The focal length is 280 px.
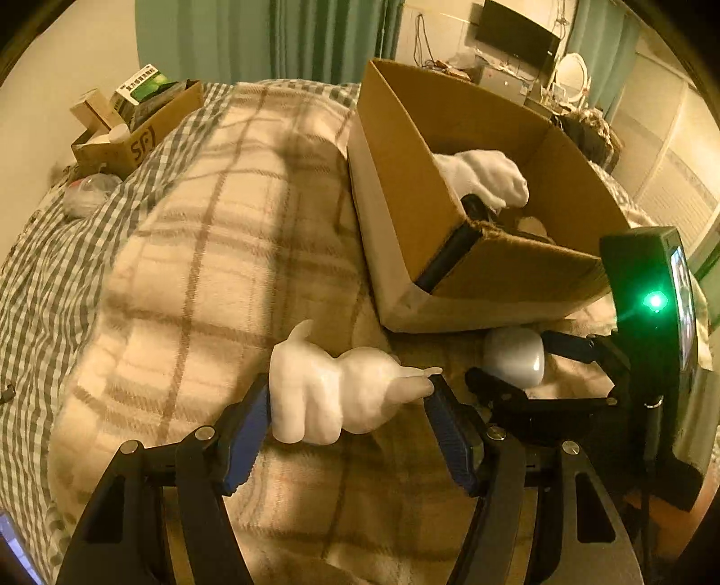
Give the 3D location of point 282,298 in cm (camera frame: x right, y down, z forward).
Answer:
(-3.2, -0.4, 12.8)

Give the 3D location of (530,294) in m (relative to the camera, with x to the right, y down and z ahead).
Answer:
(0.094, -0.007, 0.121)

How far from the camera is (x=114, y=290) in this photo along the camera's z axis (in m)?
0.10

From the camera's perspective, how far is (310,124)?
215mm

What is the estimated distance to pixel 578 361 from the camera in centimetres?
16.5

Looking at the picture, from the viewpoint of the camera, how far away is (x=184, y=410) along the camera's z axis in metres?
0.10

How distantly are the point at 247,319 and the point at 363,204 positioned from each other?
0.10 meters

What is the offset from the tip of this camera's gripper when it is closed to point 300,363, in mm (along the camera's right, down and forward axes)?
(-19, -13, -23)

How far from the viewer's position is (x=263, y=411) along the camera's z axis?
0.318 ft

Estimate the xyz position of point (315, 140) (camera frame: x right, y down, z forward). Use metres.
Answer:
(-0.030, -0.145, 0.207)

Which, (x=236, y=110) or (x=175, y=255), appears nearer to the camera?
(x=175, y=255)

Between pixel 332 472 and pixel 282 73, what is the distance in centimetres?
239.1

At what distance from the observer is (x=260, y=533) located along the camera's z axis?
8.3cm

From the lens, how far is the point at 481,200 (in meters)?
0.13

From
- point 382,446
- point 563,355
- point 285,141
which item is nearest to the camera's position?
point 382,446

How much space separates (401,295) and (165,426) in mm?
121

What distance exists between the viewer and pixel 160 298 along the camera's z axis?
106 millimetres

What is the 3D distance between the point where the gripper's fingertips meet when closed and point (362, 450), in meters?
0.04

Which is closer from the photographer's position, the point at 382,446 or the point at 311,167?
the point at 382,446

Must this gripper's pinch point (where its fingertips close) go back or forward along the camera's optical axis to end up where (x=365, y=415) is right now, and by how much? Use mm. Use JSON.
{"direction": "back", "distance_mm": 25}

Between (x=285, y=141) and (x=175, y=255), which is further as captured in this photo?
(x=285, y=141)

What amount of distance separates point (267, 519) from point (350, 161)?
240 millimetres

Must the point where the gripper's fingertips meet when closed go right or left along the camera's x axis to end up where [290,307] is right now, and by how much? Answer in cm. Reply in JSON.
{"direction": "left", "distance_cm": 2.8}

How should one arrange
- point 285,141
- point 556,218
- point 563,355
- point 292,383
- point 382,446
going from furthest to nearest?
point 556,218
point 285,141
point 563,355
point 382,446
point 292,383

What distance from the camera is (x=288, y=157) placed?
18.3 cm

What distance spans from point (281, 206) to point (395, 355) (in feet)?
0.36

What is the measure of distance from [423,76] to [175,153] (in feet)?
0.86
